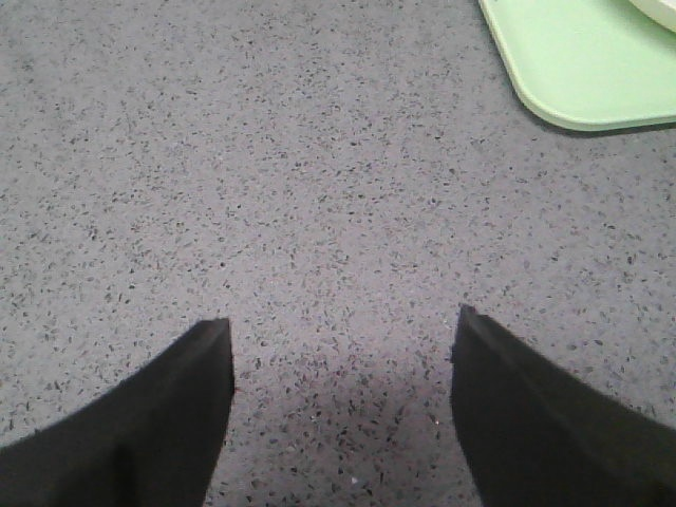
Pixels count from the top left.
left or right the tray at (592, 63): right
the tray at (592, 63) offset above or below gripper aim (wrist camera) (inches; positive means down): -2
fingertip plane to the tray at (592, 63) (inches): 8
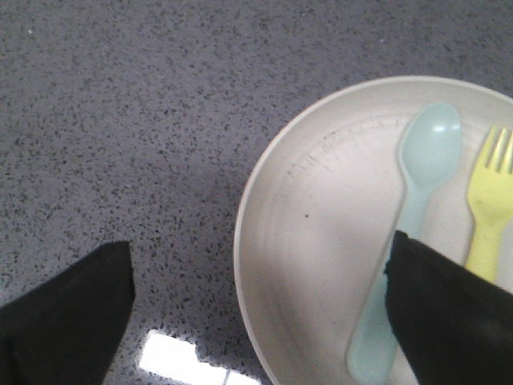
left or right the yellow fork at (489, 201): right
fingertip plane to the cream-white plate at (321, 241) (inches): 4
